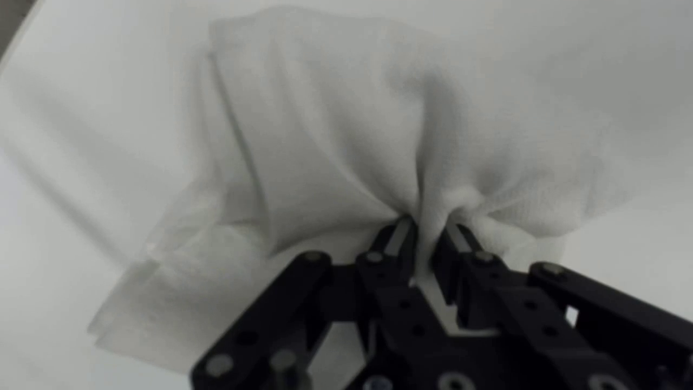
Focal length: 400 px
If I'm looking through this camera, how far away is the point at (180, 322)? In mm, please. Roughly is fine. Leave out the unit.
Answer: 157
From the camera, how far is the point at (567, 74)? In mm, please. Roughly is fine. Leave out the unit.
Answer: 153
What's the z-distance of the towel @ (324, 129) from the camera? In mm, please. Roughly is fine. Leave out the unit.
Answer: 143
Distance of the point at (354, 213) from the lens? In mm, please. Roughly is fine. Leave out the unit.
Answer: 152
How far off is the point at (74, 87) from whoever took this picture? In mm, please. Roughly is fine. Leave out the unit.
Answer: 146
How distant is the point at (501, 124) from the towel @ (324, 129)? In mm, please. Roughly is fine. Leave out the unit.
Answer: 63
